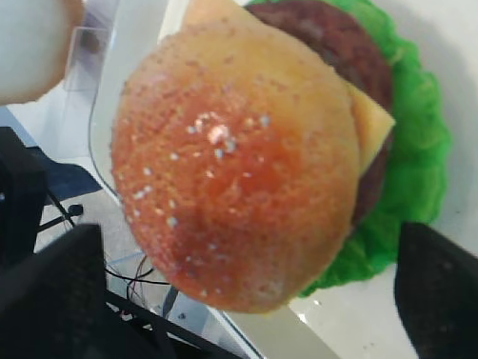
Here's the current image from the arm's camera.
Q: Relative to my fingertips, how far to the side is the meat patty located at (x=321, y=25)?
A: Right: 22 mm
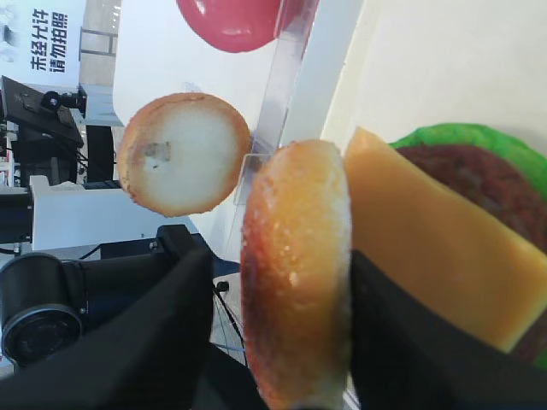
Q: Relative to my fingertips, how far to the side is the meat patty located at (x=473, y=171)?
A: Right: 66 mm
